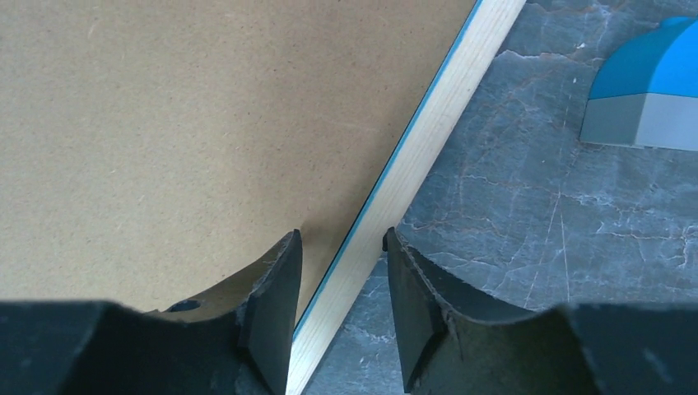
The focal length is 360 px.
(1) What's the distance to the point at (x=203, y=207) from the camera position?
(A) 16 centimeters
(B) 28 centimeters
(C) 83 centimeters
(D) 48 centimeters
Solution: A
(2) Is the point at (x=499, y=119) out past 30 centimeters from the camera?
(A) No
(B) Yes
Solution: A
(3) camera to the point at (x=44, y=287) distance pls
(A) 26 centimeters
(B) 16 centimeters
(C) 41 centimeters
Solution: B
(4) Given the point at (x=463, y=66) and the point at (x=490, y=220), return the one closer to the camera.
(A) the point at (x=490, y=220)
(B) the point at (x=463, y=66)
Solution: B
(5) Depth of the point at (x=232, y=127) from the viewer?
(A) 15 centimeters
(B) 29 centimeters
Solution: A
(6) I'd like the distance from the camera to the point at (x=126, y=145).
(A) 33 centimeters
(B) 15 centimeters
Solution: B
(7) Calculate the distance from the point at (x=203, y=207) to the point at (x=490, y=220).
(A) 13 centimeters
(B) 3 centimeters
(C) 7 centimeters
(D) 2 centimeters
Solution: A
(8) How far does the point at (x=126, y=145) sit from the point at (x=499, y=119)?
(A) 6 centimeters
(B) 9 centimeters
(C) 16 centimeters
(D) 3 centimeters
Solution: C
